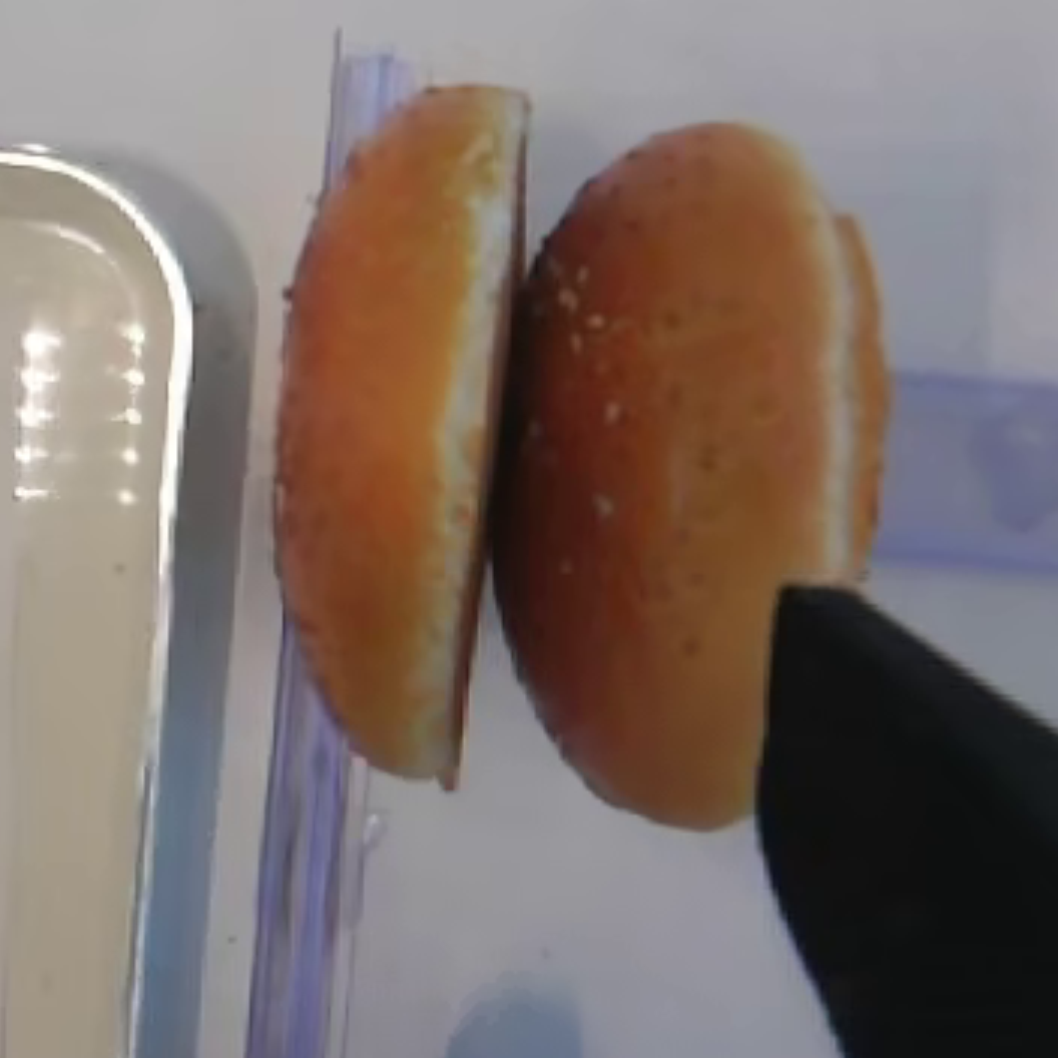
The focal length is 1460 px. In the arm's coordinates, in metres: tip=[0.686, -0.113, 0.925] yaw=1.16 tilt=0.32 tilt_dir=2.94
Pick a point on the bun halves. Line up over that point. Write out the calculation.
Bun halves: at (602, 458)
Spot straight below the gripper: (376, 580)
Gap right in the picture ≈ 0.026 m
Gap up in the picture ≈ 0.013 m
Picture right, in the arm's axes = (cos(yaw), sin(yaw)) = (cos(1.16), sin(1.16)) = (0.399, 0.917)
Picture up, in the arm's axes = (-sin(yaw), cos(yaw)) = (-0.917, 0.399)
Move = gap right × picture right + gap up × picture up = 0.026 × (0.399, 0.917) + 0.013 × (-0.917, 0.399) = (-0.002, 0.029) m
Target = tip + move = (0.686, -0.113) + (-0.002, 0.029) = (0.684, -0.084) m
Length of the move = √((-0.002)² + 0.029²) = 0.029 m
Lined up already (within 0.02 m)? 0.029 ≥ 0.02, so no
